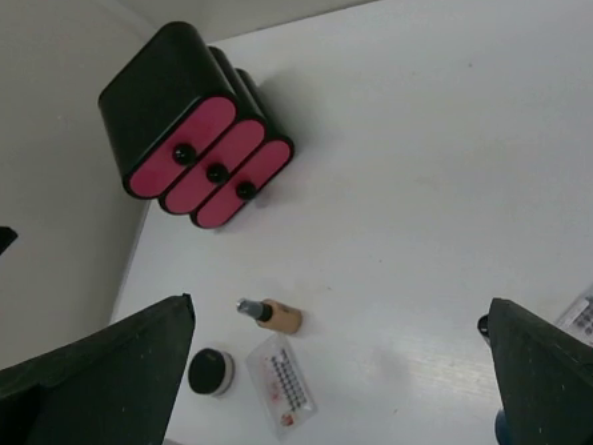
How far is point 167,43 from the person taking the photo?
0.759 m

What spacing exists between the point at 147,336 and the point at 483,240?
0.507 m

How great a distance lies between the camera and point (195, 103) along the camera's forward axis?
67.0 centimetres

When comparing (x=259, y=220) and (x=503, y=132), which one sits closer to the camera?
(x=503, y=132)

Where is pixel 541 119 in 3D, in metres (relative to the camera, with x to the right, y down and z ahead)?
(0.282, -0.119, 0.576)

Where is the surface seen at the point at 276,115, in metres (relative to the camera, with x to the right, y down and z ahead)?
(-0.030, -0.171, 0.855)

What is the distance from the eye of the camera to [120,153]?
2.384 feet

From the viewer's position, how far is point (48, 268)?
0.894 meters

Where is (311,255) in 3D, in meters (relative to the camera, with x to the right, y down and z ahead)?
(0.021, 0.044, 0.711)

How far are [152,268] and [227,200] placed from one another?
20.9 cm

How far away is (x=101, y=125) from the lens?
0.976 m

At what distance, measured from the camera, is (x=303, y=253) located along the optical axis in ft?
2.364

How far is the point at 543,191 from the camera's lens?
21.47 inches

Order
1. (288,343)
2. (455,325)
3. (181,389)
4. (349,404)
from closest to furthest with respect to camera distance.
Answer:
(455,325), (349,404), (288,343), (181,389)

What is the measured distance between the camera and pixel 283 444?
0.634 m

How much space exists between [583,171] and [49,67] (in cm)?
83.0

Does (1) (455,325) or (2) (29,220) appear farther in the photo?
(2) (29,220)

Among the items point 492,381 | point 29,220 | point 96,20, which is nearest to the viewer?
point 492,381

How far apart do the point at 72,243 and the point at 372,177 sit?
53.9 centimetres

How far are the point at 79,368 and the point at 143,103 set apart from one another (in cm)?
69.0

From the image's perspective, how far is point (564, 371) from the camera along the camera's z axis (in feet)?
0.289

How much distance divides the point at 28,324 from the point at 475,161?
28.45 inches

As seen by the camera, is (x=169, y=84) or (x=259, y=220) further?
(x=259, y=220)
